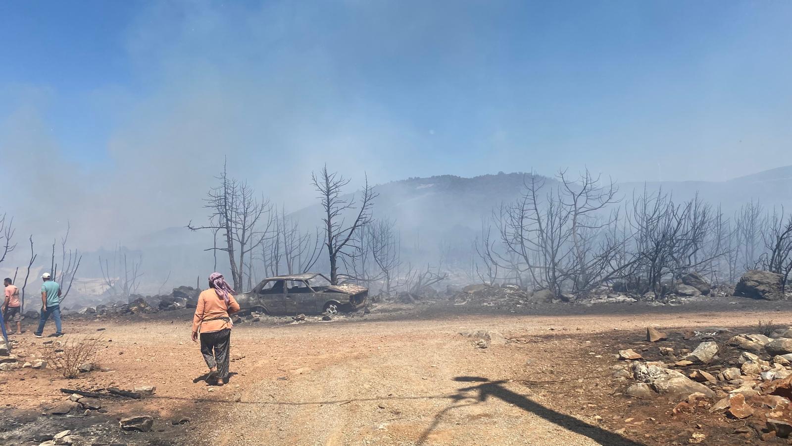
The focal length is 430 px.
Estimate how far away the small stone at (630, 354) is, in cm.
677.7
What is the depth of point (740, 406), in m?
4.15
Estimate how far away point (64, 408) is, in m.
5.37
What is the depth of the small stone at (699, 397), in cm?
467.6
